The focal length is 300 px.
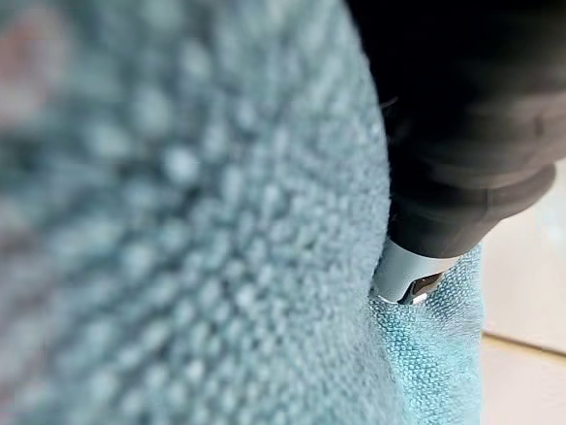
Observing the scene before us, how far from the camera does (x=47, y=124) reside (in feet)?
0.14

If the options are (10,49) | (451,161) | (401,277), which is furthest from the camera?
(401,277)

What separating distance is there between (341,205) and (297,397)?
0.145 ft

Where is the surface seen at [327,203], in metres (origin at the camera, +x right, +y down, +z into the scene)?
(0.009, -0.002, 0.062)

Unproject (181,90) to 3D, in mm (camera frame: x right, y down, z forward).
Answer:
(-15, -18, 48)

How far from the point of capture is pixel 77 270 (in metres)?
0.05

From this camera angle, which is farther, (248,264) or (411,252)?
(411,252)

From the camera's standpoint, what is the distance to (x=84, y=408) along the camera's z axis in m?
0.04

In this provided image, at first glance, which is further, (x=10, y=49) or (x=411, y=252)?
(x=411, y=252)

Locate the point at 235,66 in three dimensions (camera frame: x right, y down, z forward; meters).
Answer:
(-0.007, -0.023, 0.050)

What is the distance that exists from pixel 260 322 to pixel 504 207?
0.174 feet

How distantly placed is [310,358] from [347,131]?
5.1 cm

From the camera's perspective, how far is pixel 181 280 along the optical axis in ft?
0.17

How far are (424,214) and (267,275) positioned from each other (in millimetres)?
39

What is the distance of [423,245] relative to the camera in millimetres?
75

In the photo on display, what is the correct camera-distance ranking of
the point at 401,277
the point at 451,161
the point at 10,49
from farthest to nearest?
the point at 401,277
the point at 451,161
the point at 10,49

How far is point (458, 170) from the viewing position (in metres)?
0.06

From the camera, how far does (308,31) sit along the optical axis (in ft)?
0.17

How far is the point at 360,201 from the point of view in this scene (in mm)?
71

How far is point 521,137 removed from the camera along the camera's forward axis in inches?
2.04

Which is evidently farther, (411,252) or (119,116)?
(411,252)

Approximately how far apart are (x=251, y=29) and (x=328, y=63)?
0.01 metres

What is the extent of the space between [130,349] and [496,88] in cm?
7.3
